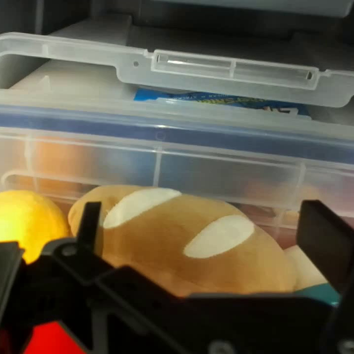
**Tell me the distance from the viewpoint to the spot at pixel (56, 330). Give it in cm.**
Somewhere near 21 centimetres.

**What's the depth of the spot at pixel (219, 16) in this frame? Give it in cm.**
I'd estimate 46 centimetres.

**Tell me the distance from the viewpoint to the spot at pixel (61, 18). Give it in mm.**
394 millimetres.

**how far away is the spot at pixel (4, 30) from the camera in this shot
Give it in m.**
Approximately 0.29 metres.

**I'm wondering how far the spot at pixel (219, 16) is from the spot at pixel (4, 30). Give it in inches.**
The distance is about 11 inches.

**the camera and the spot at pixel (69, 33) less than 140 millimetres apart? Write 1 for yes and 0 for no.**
0

